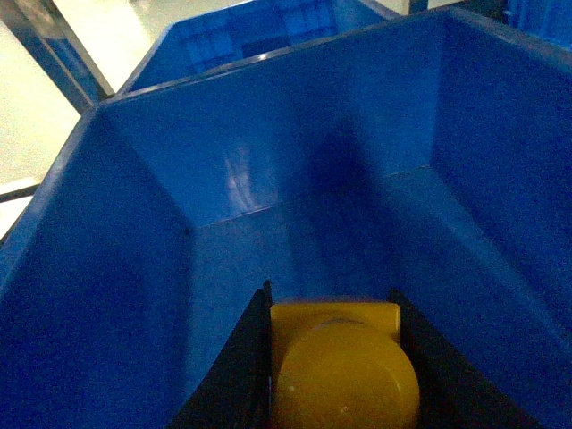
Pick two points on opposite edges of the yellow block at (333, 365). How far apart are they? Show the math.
Actual size ≈ 2.8 cm
Endpoints: (272, 365), (411, 365)
Size in pixels = 411 - 272 = 139 px
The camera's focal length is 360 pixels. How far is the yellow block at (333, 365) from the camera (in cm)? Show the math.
Distance from the camera = focal length × actual size / size in pixels = 360 × 2.8 / 139 = 7.3 cm
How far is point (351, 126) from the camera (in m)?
0.384
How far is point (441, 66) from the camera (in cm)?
34.6
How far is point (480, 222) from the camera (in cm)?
35.0
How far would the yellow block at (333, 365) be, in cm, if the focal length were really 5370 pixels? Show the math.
Distance from the camera = focal length × actual size / size in pixels = 5370 × 2.8 / 139 = 108.2 cm
